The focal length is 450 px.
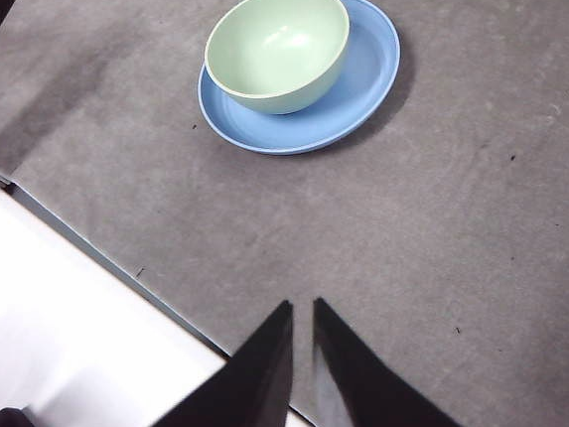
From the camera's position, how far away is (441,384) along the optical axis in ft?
0.986

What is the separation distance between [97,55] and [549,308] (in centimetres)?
54.9

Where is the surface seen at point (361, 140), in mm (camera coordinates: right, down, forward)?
(70, -66, 401)

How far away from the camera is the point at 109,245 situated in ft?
1.396

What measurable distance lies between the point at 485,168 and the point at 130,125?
0.359 meters

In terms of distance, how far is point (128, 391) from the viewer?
1.175 feet

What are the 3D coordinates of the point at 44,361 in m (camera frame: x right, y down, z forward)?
(-0.203, 0.126, 0.390)

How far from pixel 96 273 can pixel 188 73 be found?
23.6 cm

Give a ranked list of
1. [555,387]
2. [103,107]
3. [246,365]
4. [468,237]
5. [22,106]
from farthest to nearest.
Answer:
[22,106] → [103,107] → [468,237] → [555,387] → [246,365]

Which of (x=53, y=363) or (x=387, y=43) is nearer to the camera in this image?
(x=53, y=363)

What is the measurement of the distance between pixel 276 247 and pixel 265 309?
0.171 ft

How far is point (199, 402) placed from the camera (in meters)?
0.075

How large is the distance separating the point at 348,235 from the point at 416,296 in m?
0.072

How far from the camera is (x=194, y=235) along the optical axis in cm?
40.6

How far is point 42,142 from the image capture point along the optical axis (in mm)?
514

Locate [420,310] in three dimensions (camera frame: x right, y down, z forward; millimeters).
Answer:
(99, 71, 324)

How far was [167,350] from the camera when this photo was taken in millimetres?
364

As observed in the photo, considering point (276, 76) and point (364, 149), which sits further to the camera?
point (276, 76)

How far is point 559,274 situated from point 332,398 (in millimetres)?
286

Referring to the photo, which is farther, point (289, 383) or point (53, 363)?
point (53, 363)

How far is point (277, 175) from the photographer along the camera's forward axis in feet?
1.345

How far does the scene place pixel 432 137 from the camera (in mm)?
383

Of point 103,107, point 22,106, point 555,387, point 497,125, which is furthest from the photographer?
point 22,106
